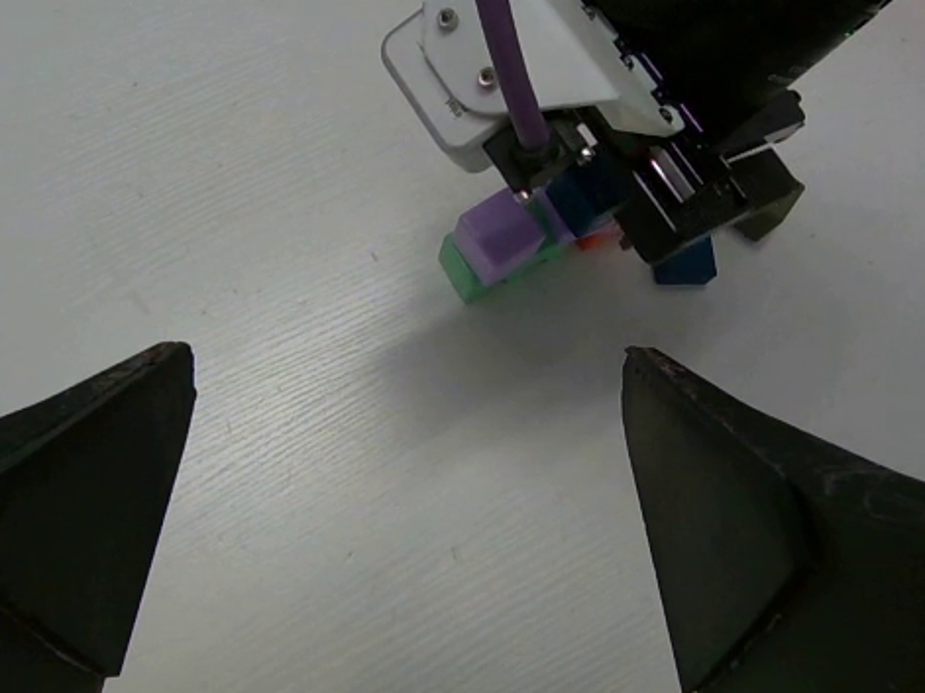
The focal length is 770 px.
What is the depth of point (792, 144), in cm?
45.3
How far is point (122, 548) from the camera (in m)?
0.117
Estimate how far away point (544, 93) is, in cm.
19.7
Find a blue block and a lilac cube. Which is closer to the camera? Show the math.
Blue block: at (692, 267), depth ≈ 40.5 cm
Lilac cube: at (499, 234), depth ≈ 35.0 cm
Compare the depths: 35.0 < 40.5
Closer to the camera: lilac cube
